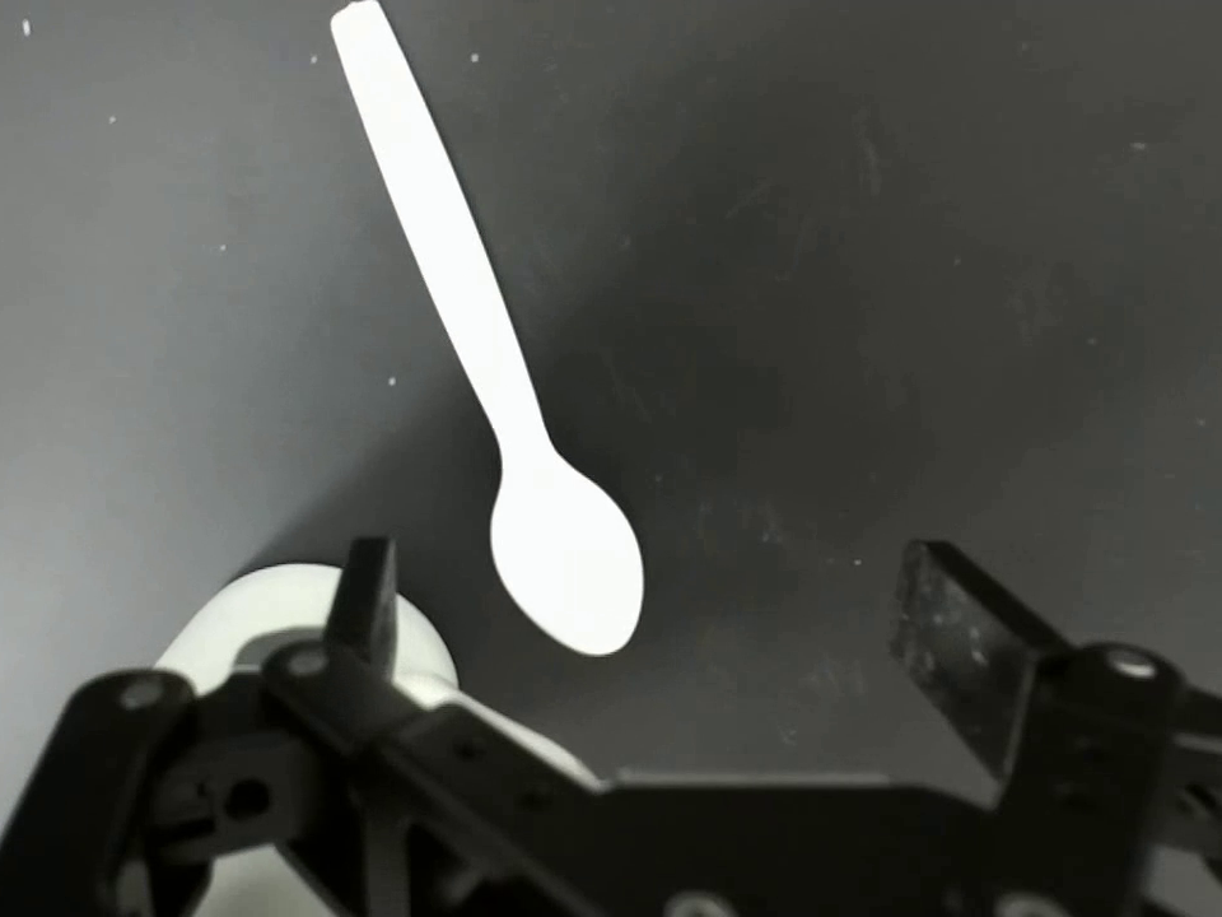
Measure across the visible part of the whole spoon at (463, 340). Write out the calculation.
True size: about 12.6 cm
Endpoints: (366, 137), (613, 652)
Apparent size = sqrt((613 - 366)^2 + (652 - 137)^2) = 571 px
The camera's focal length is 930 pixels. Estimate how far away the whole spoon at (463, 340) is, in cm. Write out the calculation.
Depth = focal length * true size / apparent size = 930 * 12.6 / 571 = 20.5 cm
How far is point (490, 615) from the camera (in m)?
0.22
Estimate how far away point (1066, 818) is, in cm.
8.2
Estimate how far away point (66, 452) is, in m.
0.22
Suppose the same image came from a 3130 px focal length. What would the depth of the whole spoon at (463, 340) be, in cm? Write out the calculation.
Depth = focal length * true size / apparent size = 3130 * 12.6 / 571 = 69.1 cm
